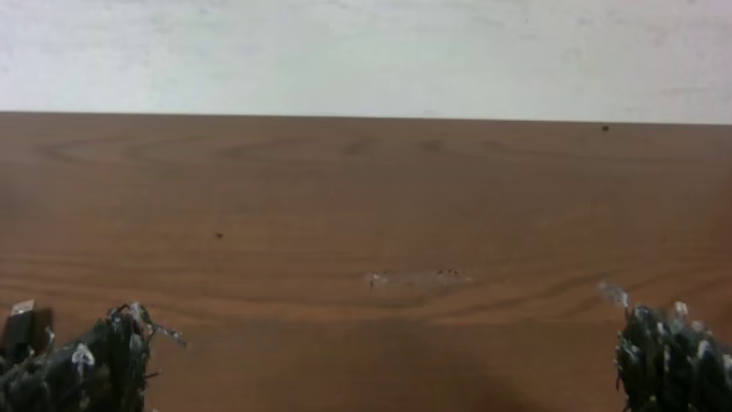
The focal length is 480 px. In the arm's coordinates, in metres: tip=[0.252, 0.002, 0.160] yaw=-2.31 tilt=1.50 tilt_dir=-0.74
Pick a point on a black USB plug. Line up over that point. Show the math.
Black USB plug: at (18, 325)
Spot straight below the gripper: below the picture
Gap right in the picture: about -0.215 m
Gap up in the picture: about 0.144 m
Picture right, in the arm's axes = (cos(yaw), sin(yaw)) = (cos(-2.31), sin(-2.31)) = (-0.674, -0.739)
Picture up, in the arm's axes = (-sin(yaw), cos(yaw)) = (0.739, -0.674)
Move = gap right * picture right + gap up * picture up = -0.215 * (-0.674, -0.739) + 0.144 * (0.739, -0.674) = (0.251, 0.062) m
Goal = tip + move = (0.252, 0.002) + (0.251, 0.062) = (0.503, 0.064) m
Distance to move = sqrt(0.251^2 + 0.062^2) = 0.259 m
Lined up already (within 0.02 m)? 0.259 >= 0.02, so no
